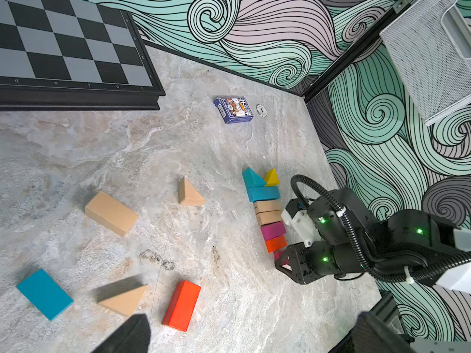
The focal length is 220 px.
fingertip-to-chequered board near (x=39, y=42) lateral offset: 29.6 cm to the left
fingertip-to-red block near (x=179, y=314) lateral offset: 9.8 cm to the left
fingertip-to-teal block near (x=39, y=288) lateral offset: 22.9 cm to the left
